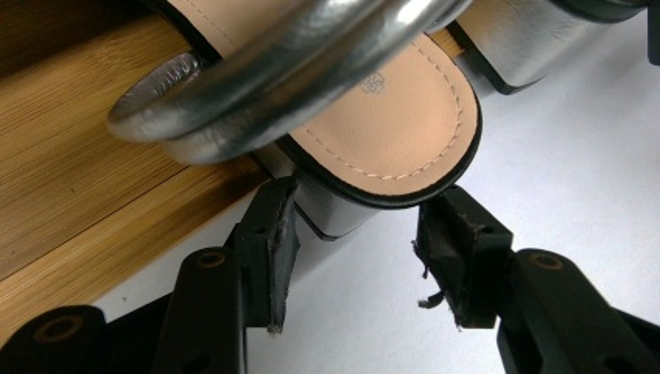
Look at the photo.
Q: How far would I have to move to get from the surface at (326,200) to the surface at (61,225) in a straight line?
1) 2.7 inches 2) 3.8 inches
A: 2
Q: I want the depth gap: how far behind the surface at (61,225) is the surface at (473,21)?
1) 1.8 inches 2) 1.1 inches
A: 2
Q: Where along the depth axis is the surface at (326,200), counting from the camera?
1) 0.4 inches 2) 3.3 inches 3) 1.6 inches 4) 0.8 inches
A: 2
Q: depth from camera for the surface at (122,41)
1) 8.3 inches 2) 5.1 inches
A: 2
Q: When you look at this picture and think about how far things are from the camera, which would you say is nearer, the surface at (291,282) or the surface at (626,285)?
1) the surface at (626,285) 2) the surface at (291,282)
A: 2
